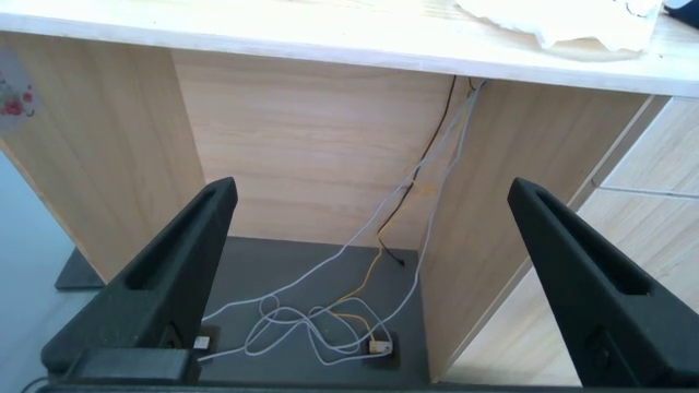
[INFO] distance camera to point [294, 344]: 109.3 cm.
[INFO] deeper object, point [651, 153] vs point [135, 93]: Point [135, 93].
[INFO] point [192, 188] observed depth: 104.0 cm.
